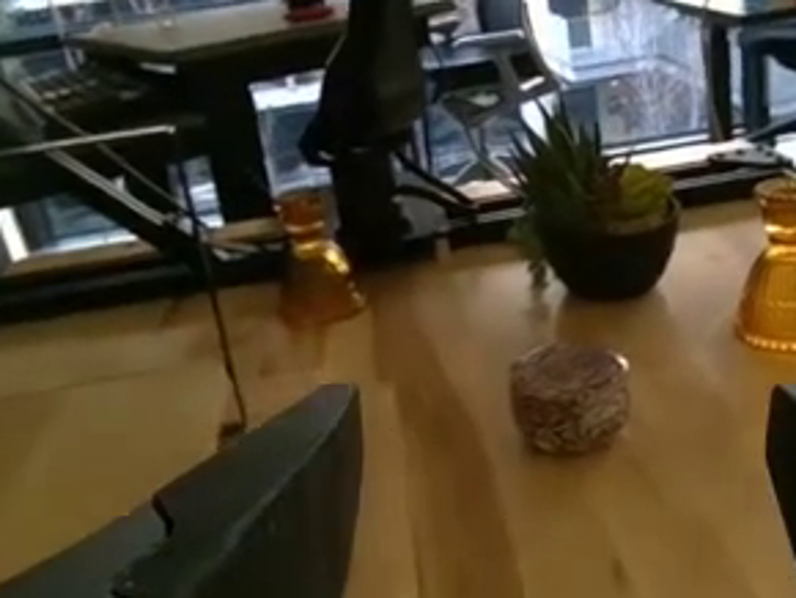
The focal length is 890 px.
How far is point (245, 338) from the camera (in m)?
0.65
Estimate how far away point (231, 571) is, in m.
0.07
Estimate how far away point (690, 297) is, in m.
0.62
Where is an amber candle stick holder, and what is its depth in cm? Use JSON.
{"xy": [789, 308], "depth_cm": 53.6}
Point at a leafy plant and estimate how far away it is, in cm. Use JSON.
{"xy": [594, 193], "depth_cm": 60.2}
